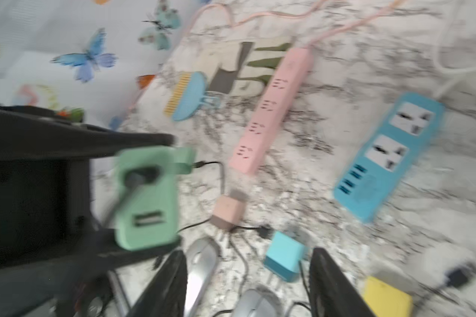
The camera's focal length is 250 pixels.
If the gripper swept sideways toward the blue power strip near [389, 155], which of its sides, left or right, would the gripper reach first, as seen from the camera?
(A) right
(B) left
B
A laser rangefinder at the camera fires one pulse that strikes both the blue power strip near [389, 155] and the charger near [146, 199]. Does the reflection off the blue power strip near [389, 155] come back earlier?
(A) yes
(B) no
B
If a cloth is pulled across the picture starting from the right edge, which gets covered first: the charger near [146, 199] or the blue power strip near [389, 155]?
(A) the charger
(B) the blue power strip
B
Towing the charger near [146, 199] and the blue power strip near [389, 155] away from the lens together, is the blue power strip near [389, 155] the trailing one?
(A) no
(B) yes
A
Trimming the image from the bottom edge upward, which of the pink power strip near [273, 108] or the charger near [146, 199] stays visible longer?
(A) the charger
(B) the pink power strip
B
On which side of the charger near [146, 199], left or right as the camera sees it, should a brace go so it doesn't tip when the gripper pulls it sideways?
(A) right
(B) left
A
